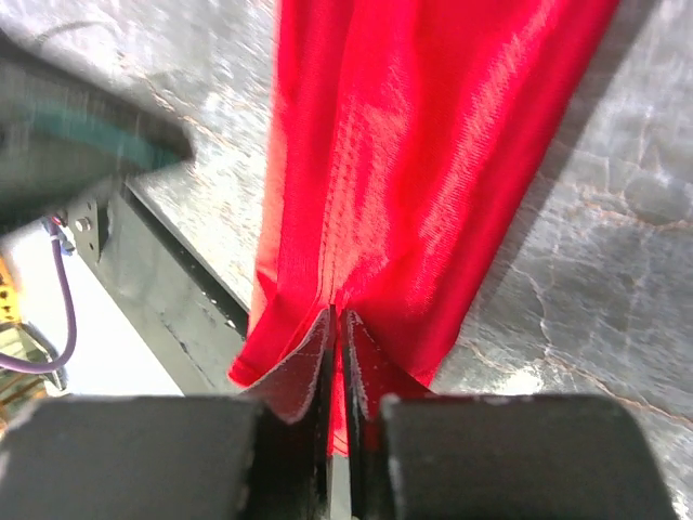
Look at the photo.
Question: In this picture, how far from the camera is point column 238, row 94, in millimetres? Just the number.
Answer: 164

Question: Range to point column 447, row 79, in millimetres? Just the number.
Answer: 106

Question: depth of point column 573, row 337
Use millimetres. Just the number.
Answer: 112

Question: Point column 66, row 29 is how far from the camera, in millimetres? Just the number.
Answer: 239

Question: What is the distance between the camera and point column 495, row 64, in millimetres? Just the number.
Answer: 96

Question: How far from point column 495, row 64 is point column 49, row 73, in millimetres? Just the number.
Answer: 106

